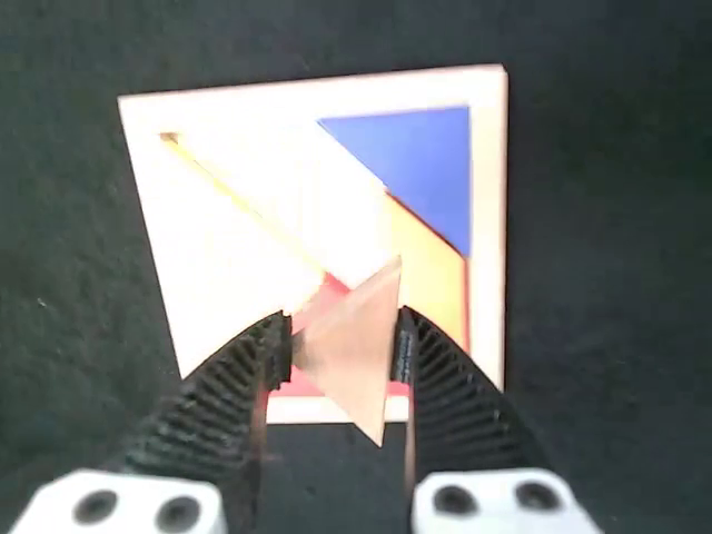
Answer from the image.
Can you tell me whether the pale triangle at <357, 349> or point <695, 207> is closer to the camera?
It's the pale triangle at <357, 349>.
